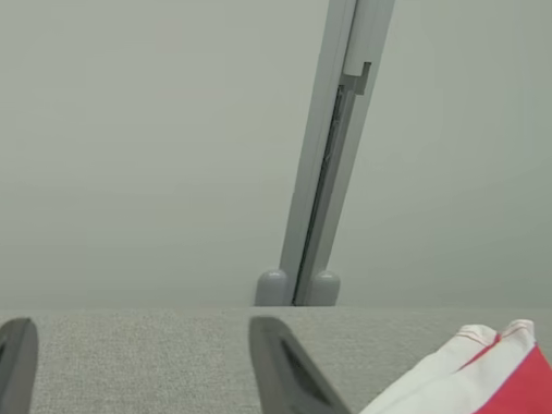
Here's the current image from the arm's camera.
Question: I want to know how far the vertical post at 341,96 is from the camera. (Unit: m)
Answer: 0.70 meters

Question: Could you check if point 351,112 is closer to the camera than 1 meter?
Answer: yes

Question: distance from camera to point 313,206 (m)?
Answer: 0.74 meters

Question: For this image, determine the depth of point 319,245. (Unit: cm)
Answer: 75 centimeters

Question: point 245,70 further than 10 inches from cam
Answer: yes

